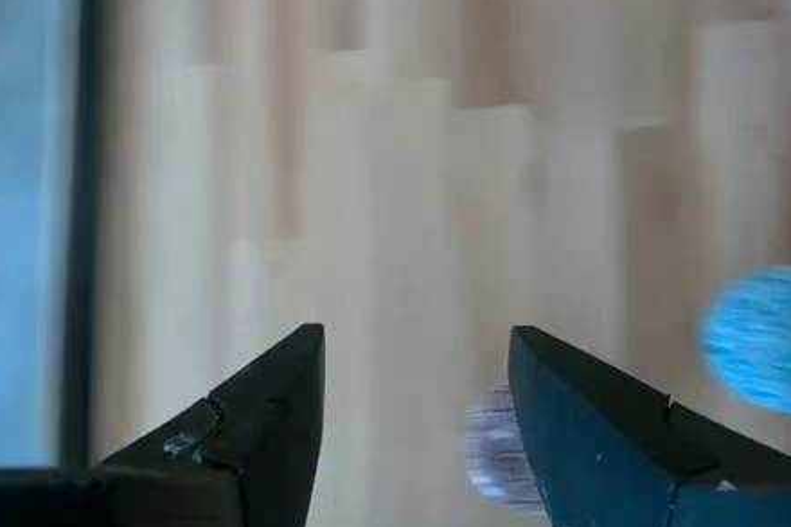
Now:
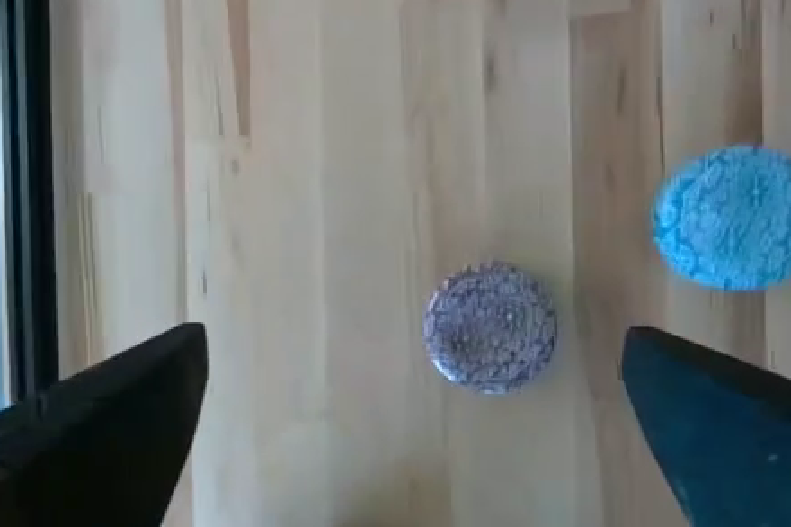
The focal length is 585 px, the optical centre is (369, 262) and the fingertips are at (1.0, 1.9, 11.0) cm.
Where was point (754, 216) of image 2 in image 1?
out of view
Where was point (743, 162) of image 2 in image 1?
out of view
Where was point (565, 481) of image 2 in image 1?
out of view
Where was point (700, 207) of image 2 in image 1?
[757, 328]
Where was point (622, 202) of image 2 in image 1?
[672, 314]
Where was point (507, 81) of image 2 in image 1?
[549, 189]
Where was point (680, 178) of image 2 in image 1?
[733, 297]
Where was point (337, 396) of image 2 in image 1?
[375, 506]
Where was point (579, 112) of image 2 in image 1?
[624, 222]
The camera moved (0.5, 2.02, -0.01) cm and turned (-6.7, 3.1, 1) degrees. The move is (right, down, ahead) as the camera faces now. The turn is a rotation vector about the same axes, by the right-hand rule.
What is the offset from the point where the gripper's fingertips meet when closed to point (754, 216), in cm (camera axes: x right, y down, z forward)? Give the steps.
Same point in image 1: out of view, so can't triangulate
Estimated depth ≈ 24.5 cm
Right of the camera ≈ 16.3 cm
Down from the camera ≈ -2.0 cm
Offset = (right, down, depth) - fingertips = (16.3, -2.0, 24.5) - (1.0, 1.9, 11.0) = (15.3, -3.9, 13.5) cm
Between the fingers? no
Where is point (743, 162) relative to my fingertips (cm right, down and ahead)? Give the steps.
Same point in image 1: out of view, so can't triangulate
Estimated depth ≈ 24.8 cm
Right of the camera ≈ 16.1 cm
Down from the camera ≈ -4.3 cm
Offset = (right, down, depth) - fingertips = (16.1, -4.3, 24.8) - (1.0, 1.9, 11.0) = (15.1, -6.2, 13.8) cm
Between the fingers? no
